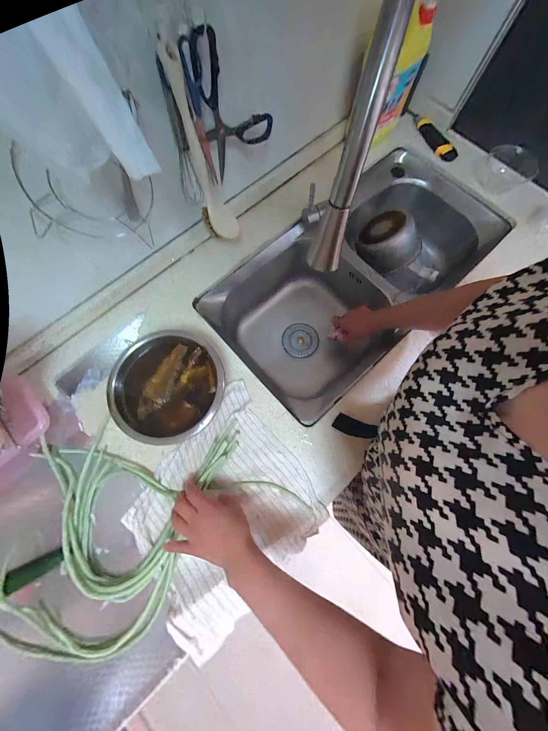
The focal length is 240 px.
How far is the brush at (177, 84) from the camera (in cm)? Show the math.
Opposite edges: (159, 35), (229, 240)
Actual size across the view ≈ 37.3 cm
Size in the image = √((229 - 159)² + (240 - 35)²) = 217 px
Depth = focal length × actual size / size in the image = 240 × 37.3 / 217 = 41.3 cm
